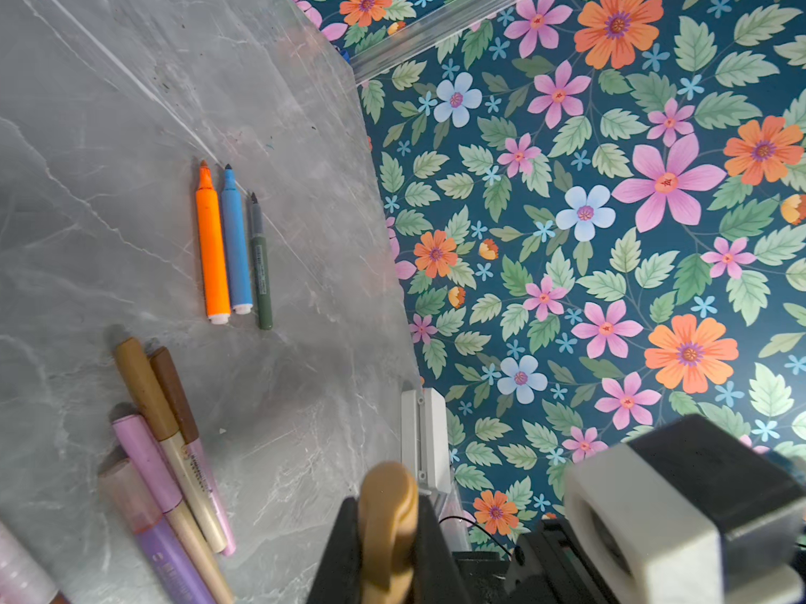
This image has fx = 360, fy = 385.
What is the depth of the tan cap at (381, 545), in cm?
7.6
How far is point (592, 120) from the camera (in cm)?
59.5
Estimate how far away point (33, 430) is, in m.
0.169
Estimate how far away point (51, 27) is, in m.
0.210
